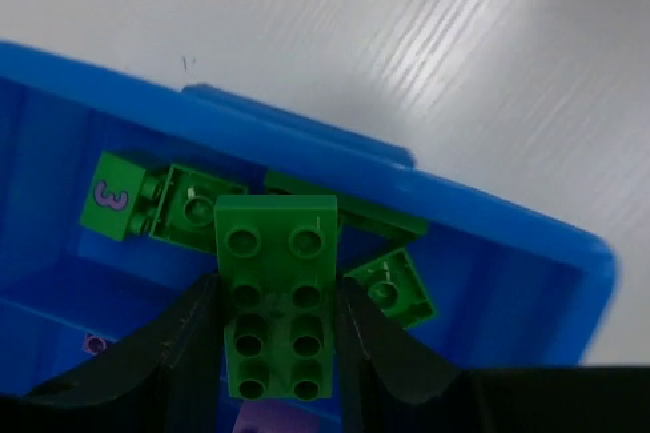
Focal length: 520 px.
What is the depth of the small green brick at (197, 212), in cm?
21.1
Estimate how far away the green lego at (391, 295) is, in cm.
20.8
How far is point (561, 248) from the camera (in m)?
0.142
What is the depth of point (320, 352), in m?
0.140
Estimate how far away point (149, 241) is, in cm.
23.6
